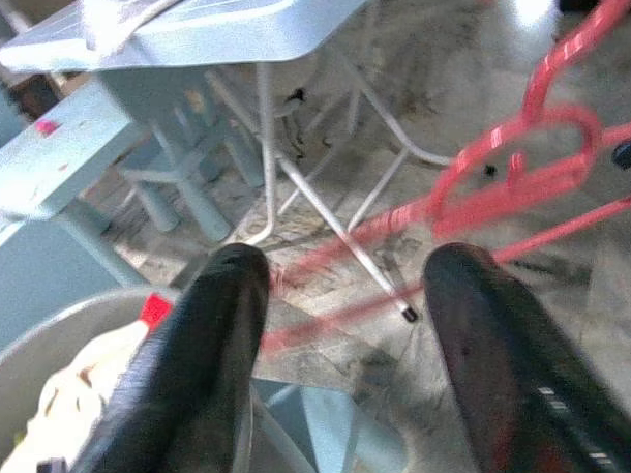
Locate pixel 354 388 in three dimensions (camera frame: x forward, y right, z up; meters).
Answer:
(0.920, 0.085, -0.337)

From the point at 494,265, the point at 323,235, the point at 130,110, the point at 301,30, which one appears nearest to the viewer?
the point at 494,265

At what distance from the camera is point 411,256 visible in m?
1.10

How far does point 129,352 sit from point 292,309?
731mm

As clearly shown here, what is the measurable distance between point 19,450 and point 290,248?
92.1cm

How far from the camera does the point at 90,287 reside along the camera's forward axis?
21.59 inches

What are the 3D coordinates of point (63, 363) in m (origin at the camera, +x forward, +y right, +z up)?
(0.448, -0.272, -0.138)

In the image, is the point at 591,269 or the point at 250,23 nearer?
the point at 250,23

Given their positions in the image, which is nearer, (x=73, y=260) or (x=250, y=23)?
(x=250, y=23)

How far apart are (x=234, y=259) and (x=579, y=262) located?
3.446ft

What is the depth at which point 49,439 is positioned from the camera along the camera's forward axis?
0.35 meters

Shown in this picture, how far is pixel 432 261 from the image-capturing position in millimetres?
100

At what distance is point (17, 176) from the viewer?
1103mm

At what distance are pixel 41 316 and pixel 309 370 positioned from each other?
0.62 m

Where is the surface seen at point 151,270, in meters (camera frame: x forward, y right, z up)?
(1.417, -0.558, -0.117)

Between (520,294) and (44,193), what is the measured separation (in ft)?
3.70

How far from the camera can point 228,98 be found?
34.56 inches

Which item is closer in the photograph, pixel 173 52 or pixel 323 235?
pixel 173 52

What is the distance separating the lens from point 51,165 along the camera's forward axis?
107.2cm

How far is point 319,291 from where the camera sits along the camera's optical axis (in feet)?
3.70

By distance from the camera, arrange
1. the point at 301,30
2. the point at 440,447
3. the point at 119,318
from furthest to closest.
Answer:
the point at 440,447
the point at 119,318
the point at 301,30

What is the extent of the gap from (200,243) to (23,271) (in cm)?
93.6

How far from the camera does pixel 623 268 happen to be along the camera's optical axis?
2.950 feet
